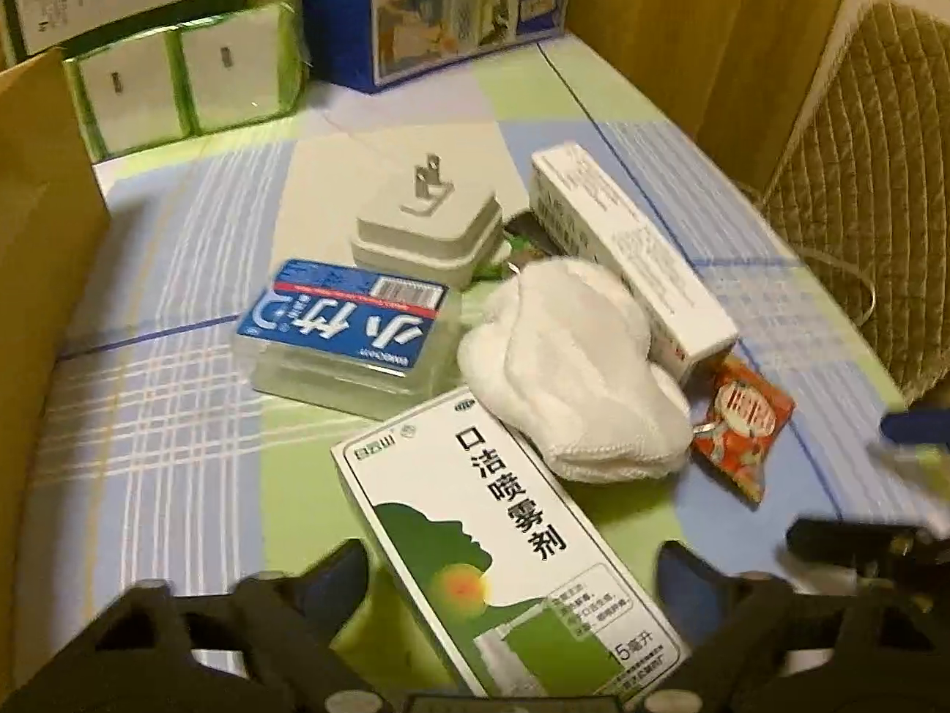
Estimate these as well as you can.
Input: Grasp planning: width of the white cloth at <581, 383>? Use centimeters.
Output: Roughly 8.7 cm.
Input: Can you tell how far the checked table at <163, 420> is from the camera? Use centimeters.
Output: Roughly 19.7 cm.
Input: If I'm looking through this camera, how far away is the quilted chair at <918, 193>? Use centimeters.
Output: Roughly 51.4 cm.
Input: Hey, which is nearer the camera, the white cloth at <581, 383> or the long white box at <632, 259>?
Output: The white cloth.
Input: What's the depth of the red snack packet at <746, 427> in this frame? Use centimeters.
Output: Roughly 20.3 cm.
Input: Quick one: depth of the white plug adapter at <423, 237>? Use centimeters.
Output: Roughly 23.4 cm.
